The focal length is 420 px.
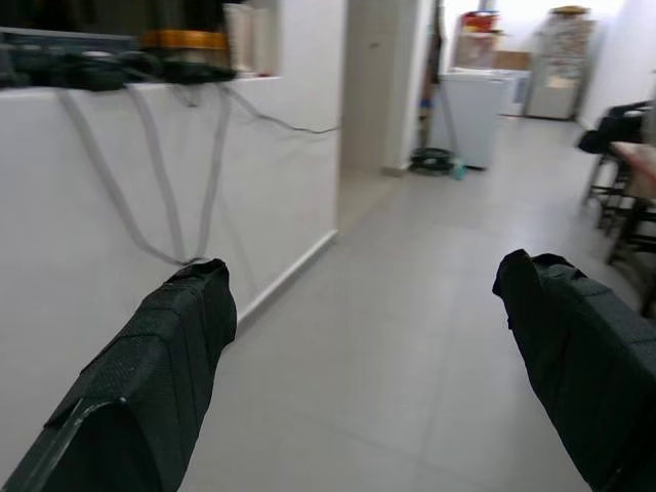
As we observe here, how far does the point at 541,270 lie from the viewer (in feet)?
0.31

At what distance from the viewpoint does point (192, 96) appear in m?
0.96

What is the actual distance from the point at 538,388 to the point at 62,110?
0.83 metres

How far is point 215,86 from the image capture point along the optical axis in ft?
3.34

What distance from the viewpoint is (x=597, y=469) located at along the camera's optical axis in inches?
2.95

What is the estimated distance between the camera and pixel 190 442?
7.8 cm

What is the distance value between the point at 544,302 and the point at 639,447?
0.03 meters

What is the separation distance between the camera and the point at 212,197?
3.635ft

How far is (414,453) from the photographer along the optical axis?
3.362ft

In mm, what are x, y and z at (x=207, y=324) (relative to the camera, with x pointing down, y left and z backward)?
(17, 25, -88)

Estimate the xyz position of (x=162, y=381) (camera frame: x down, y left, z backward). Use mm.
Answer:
(22, 26, -67)

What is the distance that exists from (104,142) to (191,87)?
255 millimetres

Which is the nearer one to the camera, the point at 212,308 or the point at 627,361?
the point at 627,361

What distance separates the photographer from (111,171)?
81.7 centimetres

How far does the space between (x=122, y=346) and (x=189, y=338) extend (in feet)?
0.04

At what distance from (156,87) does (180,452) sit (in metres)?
0.93

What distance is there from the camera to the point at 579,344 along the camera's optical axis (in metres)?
0.07

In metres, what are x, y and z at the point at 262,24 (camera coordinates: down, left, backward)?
(-0.617, 0.180, -1.185)

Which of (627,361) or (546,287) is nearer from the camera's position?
(627,361)

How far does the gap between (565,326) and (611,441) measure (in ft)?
0.07
